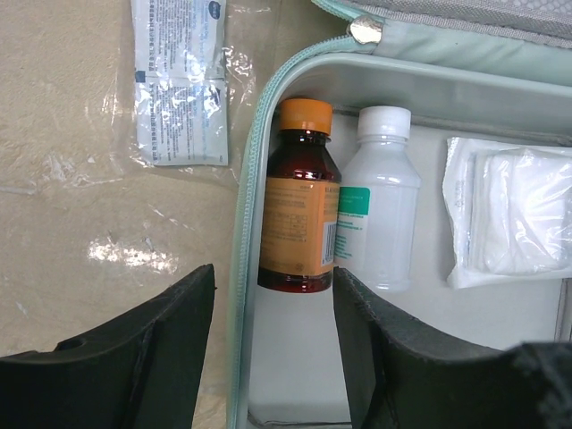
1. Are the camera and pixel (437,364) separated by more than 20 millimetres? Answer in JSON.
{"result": true}
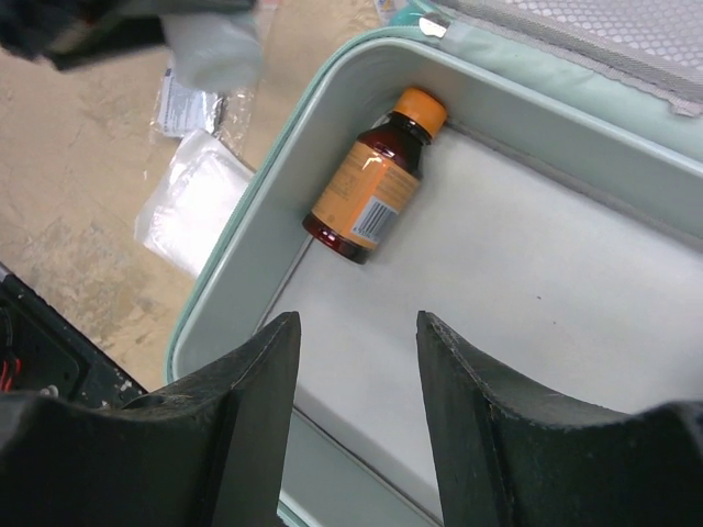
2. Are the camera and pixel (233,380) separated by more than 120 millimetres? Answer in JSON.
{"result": false}
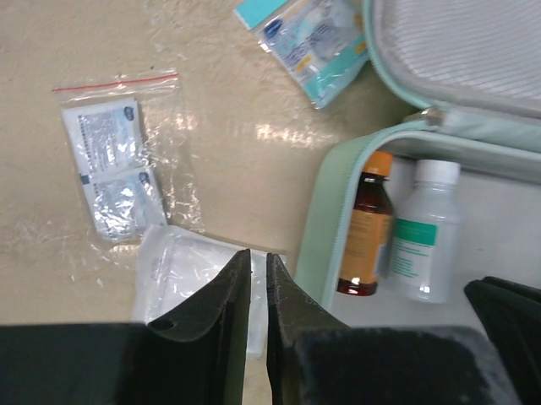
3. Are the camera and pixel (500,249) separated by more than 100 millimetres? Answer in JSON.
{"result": true}
